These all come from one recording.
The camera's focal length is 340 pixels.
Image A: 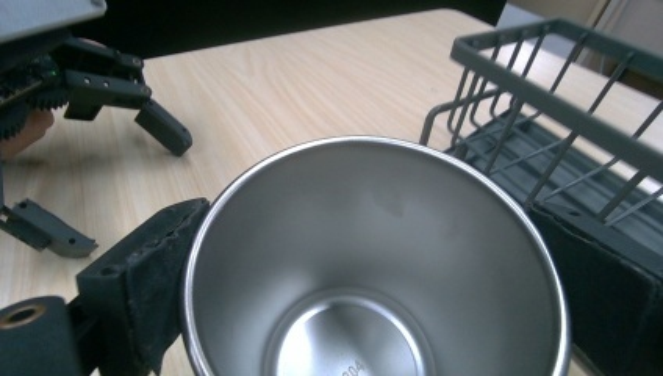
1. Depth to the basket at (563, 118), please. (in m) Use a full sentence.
The camera sees the basket at (563, 118) at a depth of 0.136 metres.
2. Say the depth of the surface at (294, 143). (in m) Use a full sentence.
From the viewpoint of this photo, the surface at (294, 143) is 0.273 metres away.
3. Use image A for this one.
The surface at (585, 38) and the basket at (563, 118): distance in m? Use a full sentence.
A straight line from the surface at (585, 38) to the basket at (563, 118) would be 0.100 metres long.
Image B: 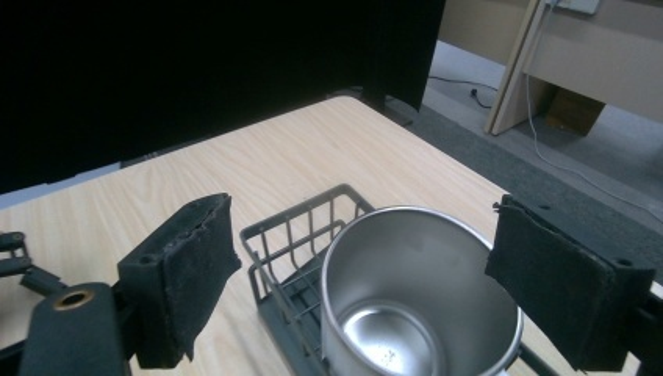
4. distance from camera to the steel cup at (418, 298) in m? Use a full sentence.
The photo places the steel cup at (418, 298) at a depth of 0.213 metres.
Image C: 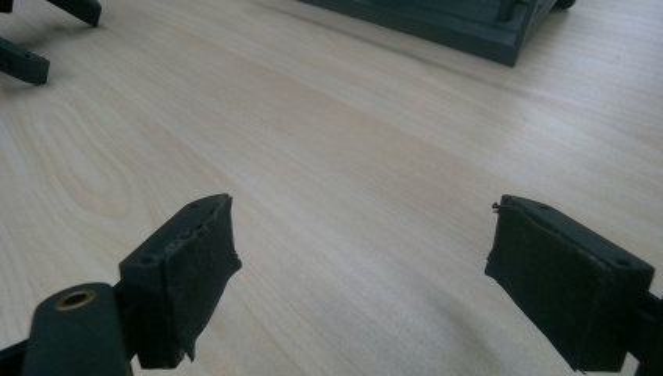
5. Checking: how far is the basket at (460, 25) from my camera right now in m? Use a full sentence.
The distance between the camera and the basket at (460, 25) comes out to 0.220 metres.
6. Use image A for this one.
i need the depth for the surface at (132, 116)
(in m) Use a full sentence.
The distance between the camera and the surface at (132, 116) comes out to 0.288 metres.
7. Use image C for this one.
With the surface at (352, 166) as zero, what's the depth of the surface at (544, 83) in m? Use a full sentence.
Depth-wise, the surface at (544, 83) exceeds the surface at (352, 166) by 0.027 metres.
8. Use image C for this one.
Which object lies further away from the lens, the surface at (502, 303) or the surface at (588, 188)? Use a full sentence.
Comparing the surface at (502, 303) with the surface at (588, 188), the object at greater depth is the surface at (588, 188).
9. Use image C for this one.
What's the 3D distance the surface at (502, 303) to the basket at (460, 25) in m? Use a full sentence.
From the surface at (502, 303) to the basket at (460, 25) it is 0.178 metres.
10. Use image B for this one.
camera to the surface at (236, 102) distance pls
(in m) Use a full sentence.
The camera sees the surface at (236, 102) at a depth of 1.005 metres.
